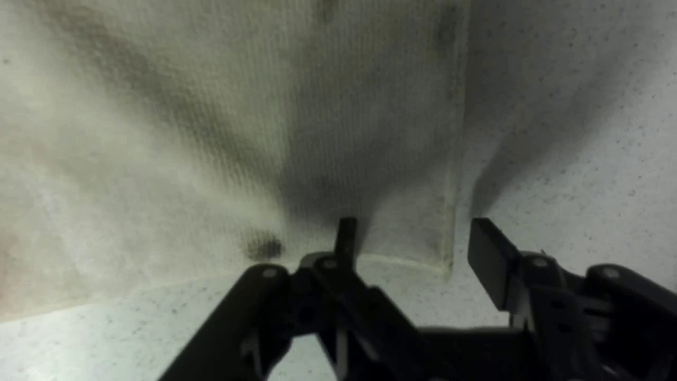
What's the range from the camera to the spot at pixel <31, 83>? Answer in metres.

roughly 0.110 m

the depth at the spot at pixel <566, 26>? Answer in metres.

roughly 0.149 m

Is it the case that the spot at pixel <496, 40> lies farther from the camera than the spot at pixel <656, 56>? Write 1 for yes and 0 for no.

0

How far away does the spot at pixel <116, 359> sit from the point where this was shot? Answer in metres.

roughly 0.168 m

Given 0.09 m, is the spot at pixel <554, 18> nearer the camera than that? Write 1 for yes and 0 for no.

0

